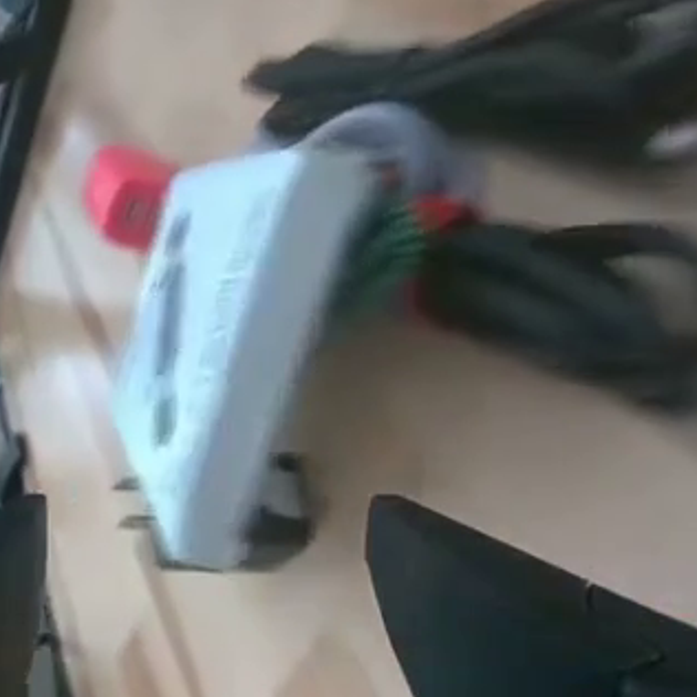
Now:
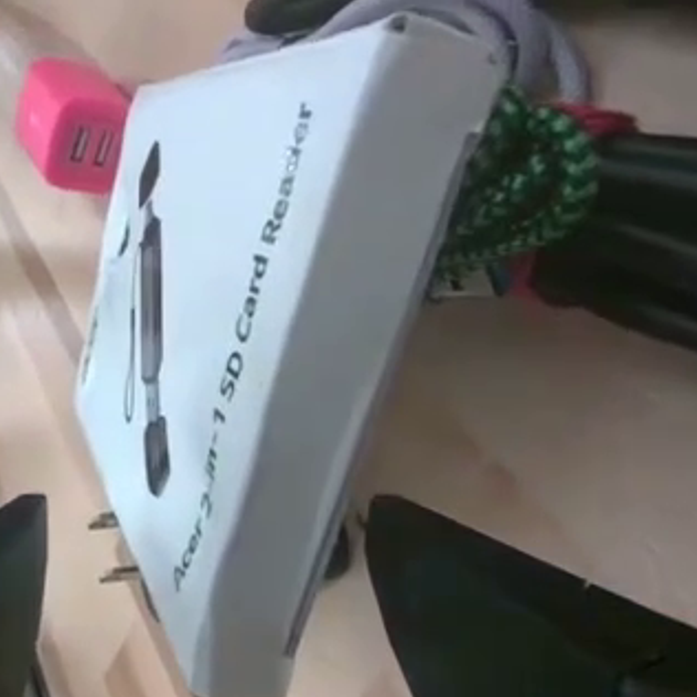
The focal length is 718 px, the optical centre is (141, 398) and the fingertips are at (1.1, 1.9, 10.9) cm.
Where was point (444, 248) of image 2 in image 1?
[344, 284]
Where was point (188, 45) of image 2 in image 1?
[227, 134]
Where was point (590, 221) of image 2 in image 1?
[433, 272]
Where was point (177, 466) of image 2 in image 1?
[176, 421]
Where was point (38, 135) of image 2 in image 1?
[99, 206]
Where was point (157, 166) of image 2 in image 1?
[182, 225]
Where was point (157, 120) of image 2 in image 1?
[183, 198]
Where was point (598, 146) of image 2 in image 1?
[442, 219]
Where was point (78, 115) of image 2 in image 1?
[132, 191]
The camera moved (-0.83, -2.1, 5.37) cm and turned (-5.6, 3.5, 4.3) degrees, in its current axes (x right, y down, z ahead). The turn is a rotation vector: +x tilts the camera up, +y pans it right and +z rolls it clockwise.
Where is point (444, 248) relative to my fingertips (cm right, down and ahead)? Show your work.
Match in image 1: (344, 284)
Lens distortion: small
Without the rotation = (344, 284) rotated by (5.6, -3.5, -4.3) degrees = (289, 200)
Shift in x = 289 - 444 = -155 px
Pixels from centre = 289 - 141 = 148 px
Depth = (focal length * move right - pixels from centre * move ahead) / shift = (718 * (-0.83) - 148 * 5.37) / (-155) = (-595.94 - 794.76) / (-155) = -1390.7 / (-155) = 9.0 cm
Right of the camera = (x - centre x) * depth / focal length = (444 - 141) * 9.0 / 718 = 3.8 cm
Down from the camera = (y - centre y) * depth / focal length = (248 - 398) * 9.0 / 718 = -1.9 cm
From the fingertips = (right, down, depth) - fingertips = (3.8, -1.9, 9.0) - (1.1, 1.9, 10.9) = (2.7, -3.8, -1.9) cm
Between the fingers? no
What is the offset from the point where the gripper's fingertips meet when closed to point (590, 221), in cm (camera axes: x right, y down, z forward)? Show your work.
Match in image 1: (433, 272)
Lens distortion: small
Without the rotation = (433, 272) rotated by (5.6, -3.5, -4.3) degrees = (376, 182)
Shift in x = 376 - 590 = -214 px
Pixels from centre = 376 - 141 = 235 px
Depth = (focal length * move right - pixels from centre * move ahead) / shift = (718 * (-0.83) - 235 * 5.37) / (-214) = (-595.94 - 1261.95) / (-214) = -1857.89 / (-214) = 8.7 cm
Right of the camera = (x - centre x) * depth / focal length = (590 - 141) * 8.7 / 718 = 5.4 cm
Down from the camera = (y - centre y) * depth / focal length = (221 - 398) * 8.7 / 718 = -2.1 cm
From the fingertips = (right, down, depth) - fingertips = (5.4, -2.1, 8.7) - (1.1, 1.9, 10.9) = (4.3, -4.0, -2.2) cm
Between the fingers? no
